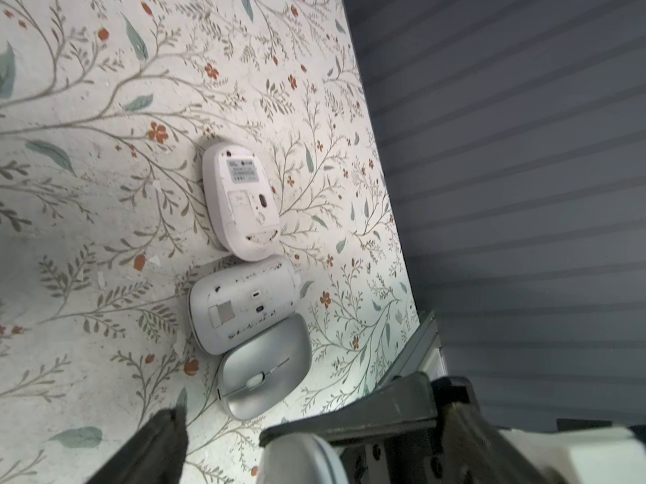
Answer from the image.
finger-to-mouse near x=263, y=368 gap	189 mm.
